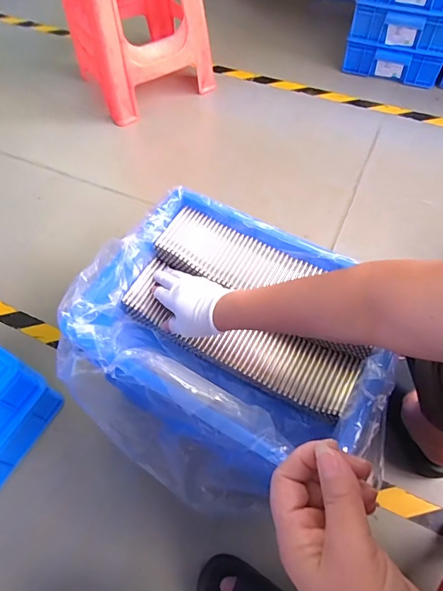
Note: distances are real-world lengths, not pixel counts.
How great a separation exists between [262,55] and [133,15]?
0.42m

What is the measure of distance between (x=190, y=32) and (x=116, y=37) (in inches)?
8.27

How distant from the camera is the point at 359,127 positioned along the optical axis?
45.85 inches

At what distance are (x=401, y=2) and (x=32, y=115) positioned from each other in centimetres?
109.4

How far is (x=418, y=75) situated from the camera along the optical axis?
1.22m

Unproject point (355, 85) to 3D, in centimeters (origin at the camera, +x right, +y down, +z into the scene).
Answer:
(41.9, -65.8, 125.9)

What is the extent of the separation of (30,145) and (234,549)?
44.96 inches

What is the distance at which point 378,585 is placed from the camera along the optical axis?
20.1cm

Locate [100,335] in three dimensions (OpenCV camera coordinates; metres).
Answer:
(-0.164, 0.054, 0.545)

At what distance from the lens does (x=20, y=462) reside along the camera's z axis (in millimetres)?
719

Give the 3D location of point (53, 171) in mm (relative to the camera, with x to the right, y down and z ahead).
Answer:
(-471, -349, 1125)

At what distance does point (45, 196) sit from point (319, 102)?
2.789 feet

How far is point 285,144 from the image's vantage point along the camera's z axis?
1099 millimetres

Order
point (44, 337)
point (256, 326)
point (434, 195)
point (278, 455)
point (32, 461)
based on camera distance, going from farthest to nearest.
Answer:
point (434, 195) > point (44, 337) > point (32, 461) > point (256, 326) > point (278, 455)

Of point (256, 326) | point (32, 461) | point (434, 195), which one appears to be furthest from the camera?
point (434, 195)

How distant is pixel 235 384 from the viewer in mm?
603

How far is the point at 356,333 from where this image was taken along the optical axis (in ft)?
1.36

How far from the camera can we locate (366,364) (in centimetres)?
51.6

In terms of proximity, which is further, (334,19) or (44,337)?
(334,19)

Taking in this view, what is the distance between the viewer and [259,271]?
62.0cm

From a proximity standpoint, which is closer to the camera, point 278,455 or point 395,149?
point 278,455

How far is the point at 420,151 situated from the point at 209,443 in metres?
1.03

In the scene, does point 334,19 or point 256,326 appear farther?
point 334,19
